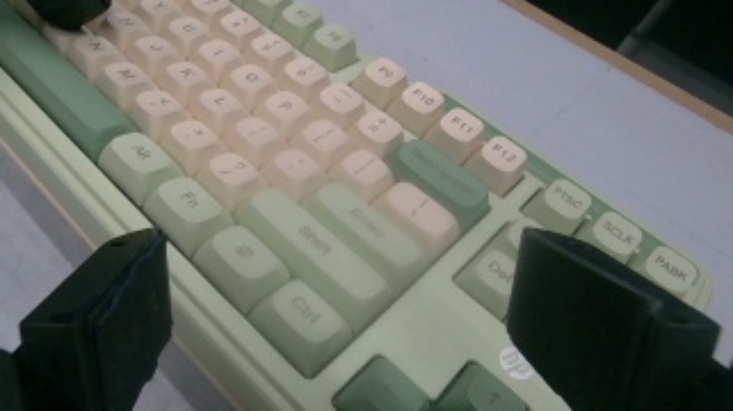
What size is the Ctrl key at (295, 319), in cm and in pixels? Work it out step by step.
Physical size ≈ 2.2 cm
Opposite edges: (271, 295), (330, 354)
Apparent size = √((330 − 271)² + (354 − 295)²) = 83 px
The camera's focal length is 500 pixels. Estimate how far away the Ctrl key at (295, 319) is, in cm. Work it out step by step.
Distance from the camera = focal length × physical size ÷ apparent size = 500 × 2.2 ÷ 83 = 13.3 cm
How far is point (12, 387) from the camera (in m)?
0.06
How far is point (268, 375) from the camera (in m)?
0.12
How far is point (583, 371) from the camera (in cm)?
7.8
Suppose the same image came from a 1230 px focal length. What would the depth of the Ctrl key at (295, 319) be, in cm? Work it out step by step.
Distance from the camera = focal length × physical size ÷ apparent size = 1230 × 2.2 ÷ 83 = 32.6 cm
